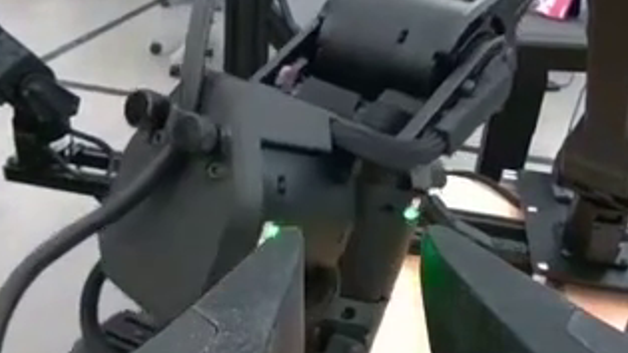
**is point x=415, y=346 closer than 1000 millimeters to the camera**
yes

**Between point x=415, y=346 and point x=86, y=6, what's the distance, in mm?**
4064 millimeters

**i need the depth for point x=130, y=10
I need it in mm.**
4094 millimeters

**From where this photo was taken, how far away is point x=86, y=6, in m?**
4.101 meters

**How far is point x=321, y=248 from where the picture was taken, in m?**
0.215 meters

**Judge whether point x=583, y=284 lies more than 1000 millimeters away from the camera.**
no

